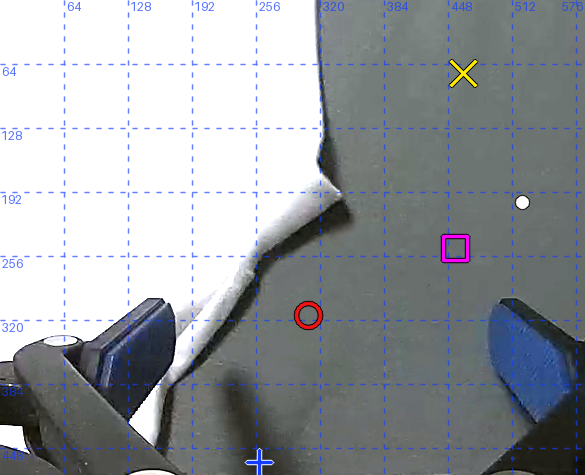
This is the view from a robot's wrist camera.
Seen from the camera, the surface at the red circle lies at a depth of 18.1 cm.
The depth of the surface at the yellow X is 17.6 cm.
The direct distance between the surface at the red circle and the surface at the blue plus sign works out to 4.7 cm.
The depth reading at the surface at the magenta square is 16.9 cm.
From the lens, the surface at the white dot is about 16.4 cm away.
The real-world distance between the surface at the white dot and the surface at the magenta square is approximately 2.2 cm.
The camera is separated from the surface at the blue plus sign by 17.9 cm.
